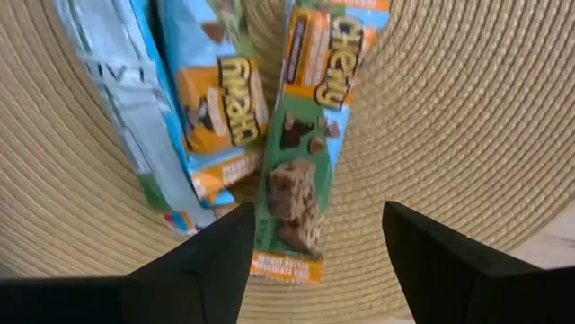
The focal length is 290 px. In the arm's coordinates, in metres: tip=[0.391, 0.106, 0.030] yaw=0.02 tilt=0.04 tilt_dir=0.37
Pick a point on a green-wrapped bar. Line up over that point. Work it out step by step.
Green-wrapped bar: at (300, 154)
Going straight down, the gripper lands at: (313, 192)
Offset right in the image ≈ -0.006 m
Offset up in the image ≈ 0.017 m
Image right, in the arm's axes = (cos(yaw), sin(yaw)) = (cos(0.02), sin(0.02)) = (1.000, 0.020)
Image up, in the arm's axes = (-sin(yaw), cos(yaw)) = (-0.020, 1.000)
Move = offset right × image right + offset up × image up = -0.006 × (1.000, 0.020) + 0.017 × (-0.020, 1.000) = (-0.006, 0.017) m
New position = tip + move = (0.391, 0.106) + (-0.006, 0.017) = (0.385, 0.123) m
Length of the move = √((-0.006)² + 0.017²) = 0.018 m
Already lined up (within 0.02 m)? 0.018 < 0.02, so yes
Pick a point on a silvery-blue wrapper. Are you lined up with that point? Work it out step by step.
Silvery-blue wrapper: at (113, 90)
Going straight down, the gripper lands at: (313, 192)
Offset right in the image ≈ -0.071 m
Offset up in the image ≈ 0.043 m
Image right, in the arm's axes = (cos(yaw), sin(yaw)) = (cos(0.02), sin(0.02)) = (1.000, 0.020)
Image up, in the arm's axes = (-sin(yaw), cos(yaw)) = (-0.020, 1.000)
Move = offset right × image right + offset up × image up = -0.071 × (1.000, 0.020) + 0.043 × (-0.020, 1.000) = (-0.072, 0.042) m
New position = tip + move = (0.391, 0.106) + (-0.072, 0.042) = (0.319, 0.148) m
Length of the move = √((-0.072)² + 0.042²) = 0.083 m
Lined up (within 0.02 m)? 0.083 ≥ 0.02, so no
